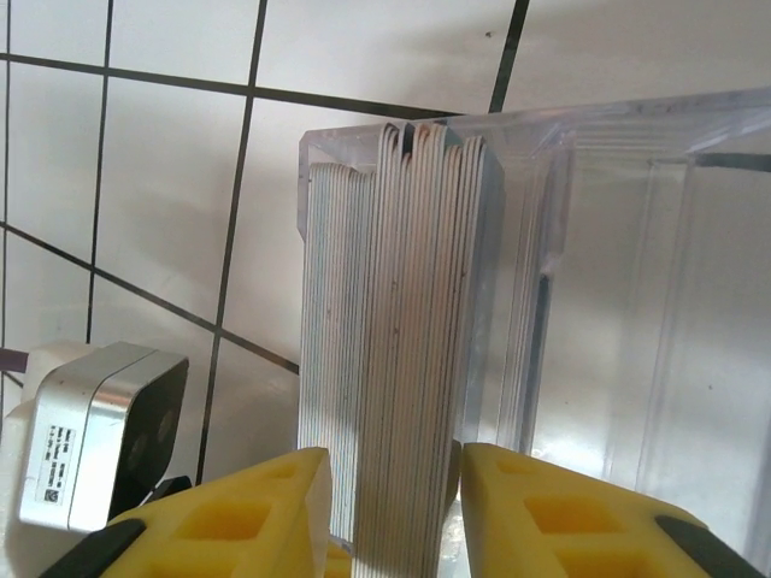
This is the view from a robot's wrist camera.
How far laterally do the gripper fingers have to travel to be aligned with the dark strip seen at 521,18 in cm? 3.5 to the right
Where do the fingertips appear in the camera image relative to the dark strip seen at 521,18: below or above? below
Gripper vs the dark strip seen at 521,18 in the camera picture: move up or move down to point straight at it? up
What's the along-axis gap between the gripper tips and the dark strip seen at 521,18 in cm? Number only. 8.4
